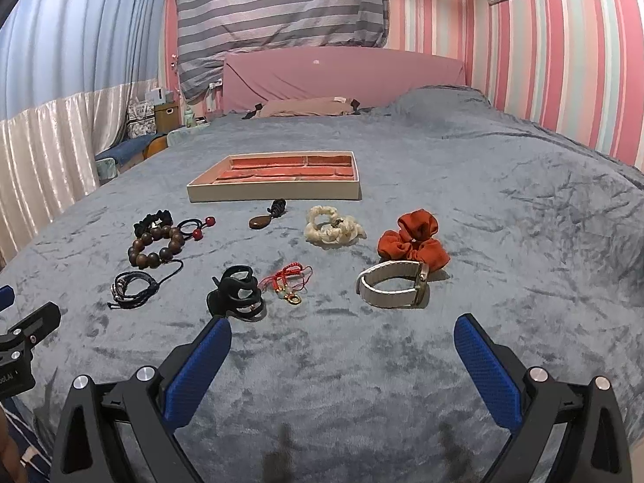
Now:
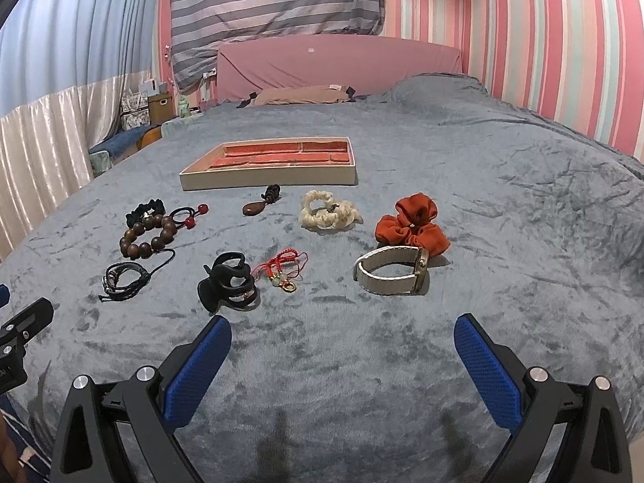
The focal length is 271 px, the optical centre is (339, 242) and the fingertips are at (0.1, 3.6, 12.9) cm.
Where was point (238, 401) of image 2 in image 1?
[245, 407]
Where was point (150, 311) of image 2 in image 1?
[159, 320]
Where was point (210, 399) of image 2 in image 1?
[218, 404]
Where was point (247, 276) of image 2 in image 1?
[254, 288]
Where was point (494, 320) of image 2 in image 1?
[491, 333]
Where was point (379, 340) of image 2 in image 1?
[380, 351]
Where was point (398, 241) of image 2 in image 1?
[399, 256]
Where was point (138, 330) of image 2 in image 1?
[147, 337]
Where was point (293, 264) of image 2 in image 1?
[298, 277]
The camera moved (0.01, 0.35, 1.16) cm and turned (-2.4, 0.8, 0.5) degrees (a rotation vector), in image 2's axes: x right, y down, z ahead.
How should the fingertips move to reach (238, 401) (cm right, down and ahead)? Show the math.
Same point in image 1: (245, 407)
Lens distortion: too large to triangulate
Depth ≈ 15.6 cm
Right of the camera ≈ -7.1 cm
Down from the camera ≈ 11.2 cm
From the fingertips = (right, down, depth) − fingertips = (-7.1, 11.2, 15.6) − (0.1, 3.6, 12.9) = (-7.2, 7.6, 2.7) cm
If I closed now, would that point be between the fingertips? no
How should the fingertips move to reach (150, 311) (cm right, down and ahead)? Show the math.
Same point in image 1: (159, 320)
Lens distortion: too large to triangulate
Depth ≈ 21.4 cm
Right of the camera ≈ -18.9 cm
Down from the camera ≈ 6.9 cm
From the fingertips = (right, down, depth) − fingertips = (-18.9, 6.9, 21.4) − (0.1, 3.6, 12.9) = (-19.0, 3.3, 8.5) cm
If I closed now, would that point be between the fingertips? no
